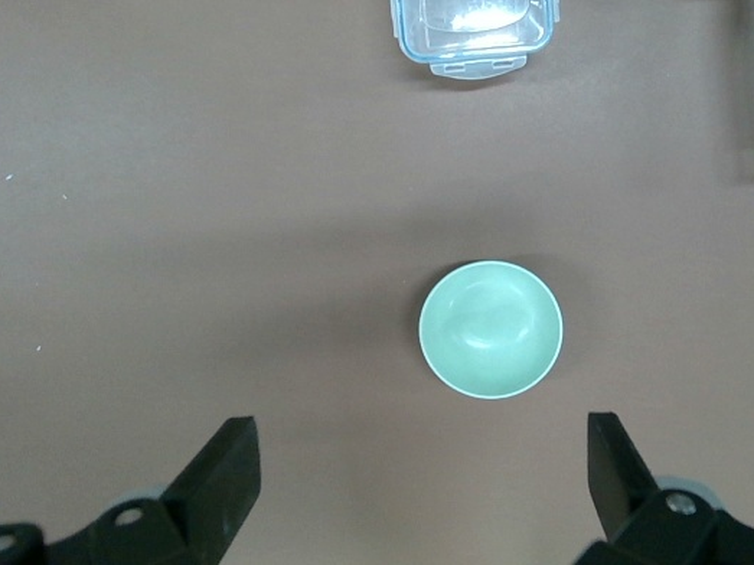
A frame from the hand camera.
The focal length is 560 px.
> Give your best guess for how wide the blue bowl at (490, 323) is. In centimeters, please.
roughly 13.6 cm
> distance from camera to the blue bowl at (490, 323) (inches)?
roughly 22.3 in
